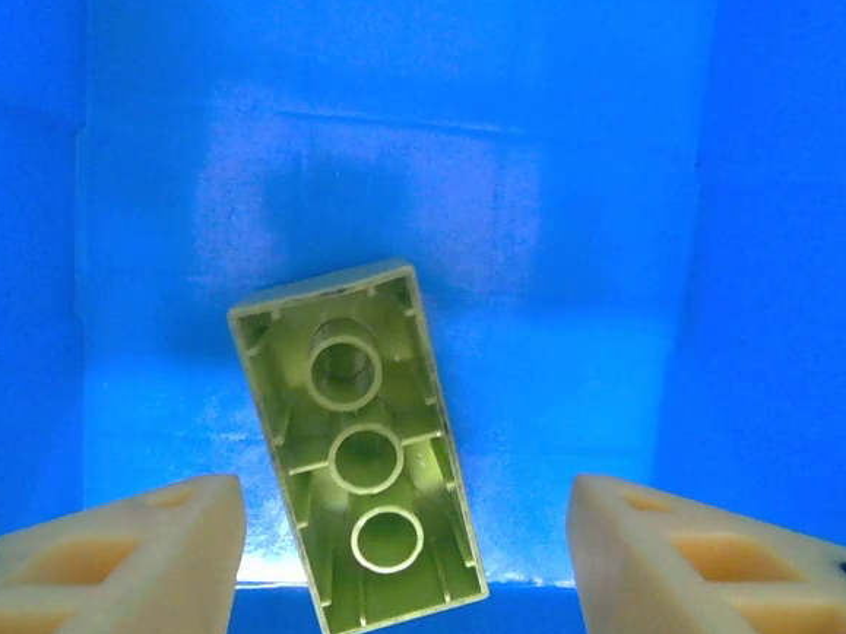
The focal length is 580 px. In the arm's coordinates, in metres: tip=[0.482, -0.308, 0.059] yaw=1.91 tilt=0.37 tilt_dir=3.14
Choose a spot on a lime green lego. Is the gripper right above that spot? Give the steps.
Lime green lego: at (358, 456)
Where the gripper would land: (400, 487)
Gap right in the picture ≈ -0.007 m
Gap up in the picture ≈ 0.005 m
Picture right, in the arm's axes = (cos(yaw), sin(yaw)) = (cos(1.91), sin(1.91)) = (-0.333, 0.943)
Picture up, in the arm's axes = (-sin(yaw), cos(yaw)) = (-0.943, -0.333)
Move = gap right × picture right + gap up × picture up = -0.007 × (-0.333, 0.943) + 0.005 × (-0.943, -0.333) = (-0.002, -0.008) m
Goal = tip + move = (0.482, -0.308) + (-0.002, -0.008) = (0.480, -0.316) m
Length of the move = √((-0.002)² + (-0.008)²) = 0.008 m
Lined up (within 0.02 m)? 0.008 < 0.02, so yes
